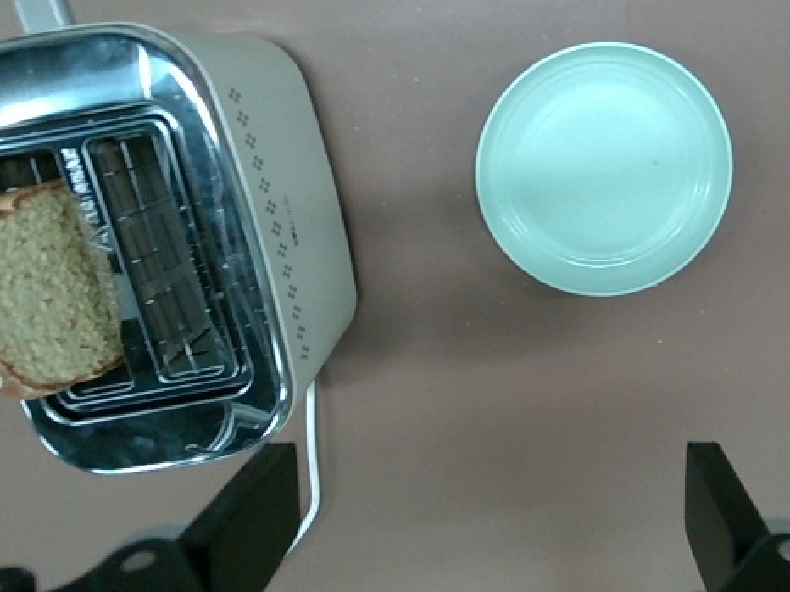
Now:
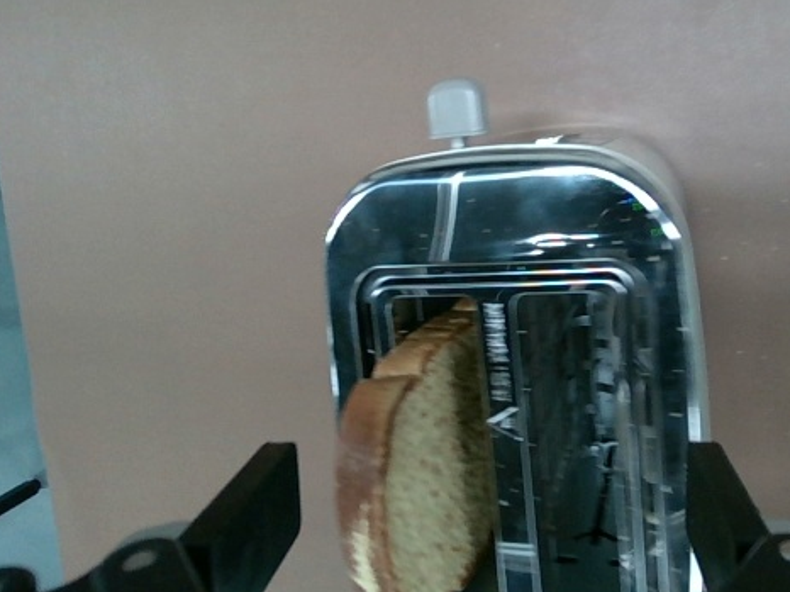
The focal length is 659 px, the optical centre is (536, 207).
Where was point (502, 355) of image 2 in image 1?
[85, 187]
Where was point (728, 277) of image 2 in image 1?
[363, 143]
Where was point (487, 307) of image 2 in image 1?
[64, 153]
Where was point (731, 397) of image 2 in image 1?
[384, 241]
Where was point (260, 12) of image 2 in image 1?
out of view
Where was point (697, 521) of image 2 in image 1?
on the gripper
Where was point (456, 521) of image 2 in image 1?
[83, 326]
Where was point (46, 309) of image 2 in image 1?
out of view
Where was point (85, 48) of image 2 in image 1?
out of view
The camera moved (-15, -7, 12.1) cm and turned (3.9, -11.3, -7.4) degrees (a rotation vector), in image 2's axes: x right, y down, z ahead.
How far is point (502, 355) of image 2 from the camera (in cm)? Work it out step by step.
In image 1: (85, 187)
Lens distortion: small
Without the rotation = (85, 187) rotated by (-3.9, 11.3, 7.4) degrees = (258, 188)
Disparity in x = 258 - 502 = -244 px
Pixels from centre = 258 - 536 = -278 px
Depth = (focal length * move right - pixels from centre * move ahead) / disparity = (659 * (-15) - (-278) * 12.1) / (-244) = (-9885 - (-3363.8)) / (-244) = -6521.2 / (-244) = 26.7 cm
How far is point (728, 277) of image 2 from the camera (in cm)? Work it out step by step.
In image 1: (363, 143)
Lens distortion: small
Without the rotation = (363, 143) rotated by (-3.9, 11.3, 7.4) degrees = (503, 177)
Disparity in x = 503 - 728 = -225 px
Pixels from centre = 503 - 536 = -33 px
Depth = (focal length * move right - pixels from centre * move ahead) / disparity = (659 * (-15) - (-33) * 12.1) / (-225) = (-9885 - (-399.3)) / (-225) = -9485.7 / (-225) = 42.2 cm
